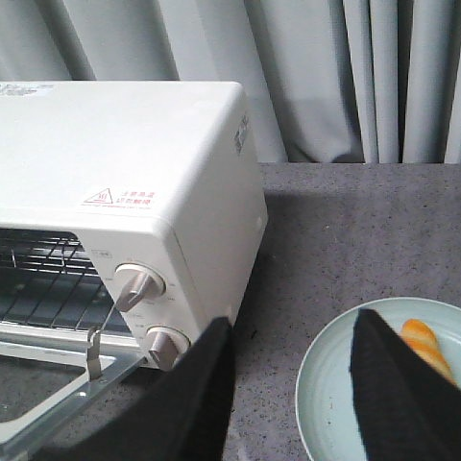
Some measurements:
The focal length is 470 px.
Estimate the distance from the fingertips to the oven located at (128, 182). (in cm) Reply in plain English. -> Distance from the fingertips to the oven located at (128, 182): 26.2 cm.
